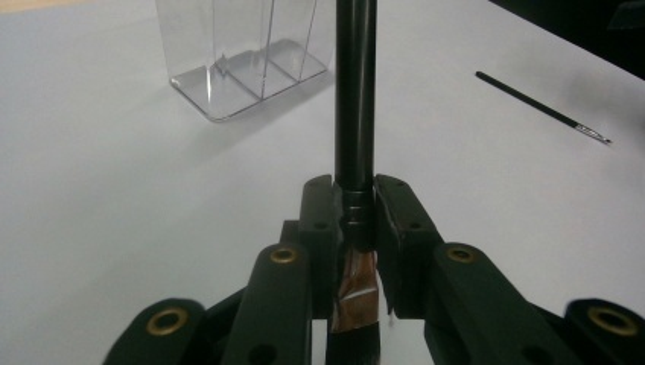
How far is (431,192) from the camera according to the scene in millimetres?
237

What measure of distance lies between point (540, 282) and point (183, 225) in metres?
0.222

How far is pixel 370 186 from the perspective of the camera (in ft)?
0.292

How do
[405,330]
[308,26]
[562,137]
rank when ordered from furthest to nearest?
[562,137], [308,26], [405,330]

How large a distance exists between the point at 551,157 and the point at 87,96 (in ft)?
1.229

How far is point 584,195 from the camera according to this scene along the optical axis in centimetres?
27.4

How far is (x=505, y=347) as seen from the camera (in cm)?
4.8

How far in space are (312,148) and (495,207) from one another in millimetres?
141

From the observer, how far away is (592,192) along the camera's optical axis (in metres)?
0.279

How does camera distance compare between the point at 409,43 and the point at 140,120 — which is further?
the point at 409,43

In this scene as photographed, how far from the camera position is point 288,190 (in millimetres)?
210

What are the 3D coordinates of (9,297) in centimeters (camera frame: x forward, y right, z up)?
(14.2, -13.5, -5.0)

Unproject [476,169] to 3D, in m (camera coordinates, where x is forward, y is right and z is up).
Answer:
(0.264, 0.123, 0.011)

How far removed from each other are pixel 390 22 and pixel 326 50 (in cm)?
16.1

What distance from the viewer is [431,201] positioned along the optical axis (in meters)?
0.231

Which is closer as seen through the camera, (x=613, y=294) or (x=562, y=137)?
(x=613, y=294)

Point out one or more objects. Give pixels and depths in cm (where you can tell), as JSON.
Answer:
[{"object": "brush", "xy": [355, 92], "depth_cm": 7.9}, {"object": "clear organizer", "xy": [244, 52]}]

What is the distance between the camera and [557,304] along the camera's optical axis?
203 millimetres
